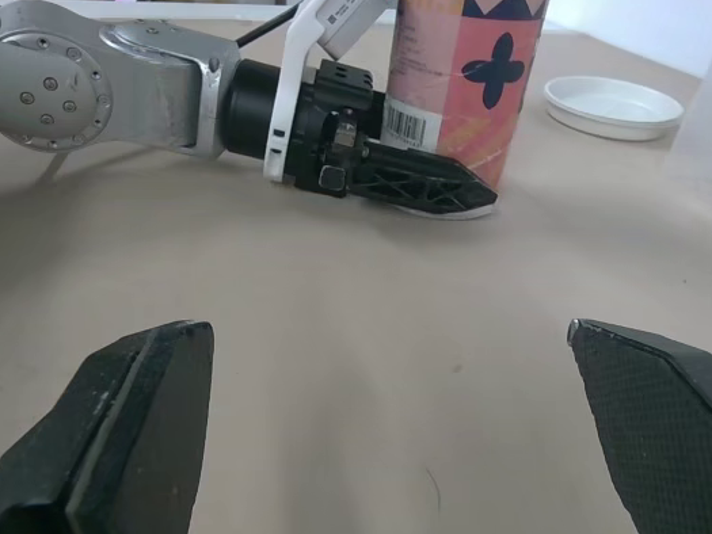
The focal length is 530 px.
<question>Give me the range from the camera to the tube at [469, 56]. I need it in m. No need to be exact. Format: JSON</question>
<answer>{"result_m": 0.23}</answer>
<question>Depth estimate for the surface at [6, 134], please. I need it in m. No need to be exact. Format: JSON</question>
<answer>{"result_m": 0.24}</answer>
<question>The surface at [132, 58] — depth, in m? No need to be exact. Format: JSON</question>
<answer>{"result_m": 0.24}</answer>
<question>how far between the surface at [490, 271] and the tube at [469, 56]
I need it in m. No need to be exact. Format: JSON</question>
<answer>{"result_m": 0.09}</answer>
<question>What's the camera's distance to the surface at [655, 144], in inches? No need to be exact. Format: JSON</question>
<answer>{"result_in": 16}</answer>
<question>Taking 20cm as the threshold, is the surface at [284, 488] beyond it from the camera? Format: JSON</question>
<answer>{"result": false}</answer>
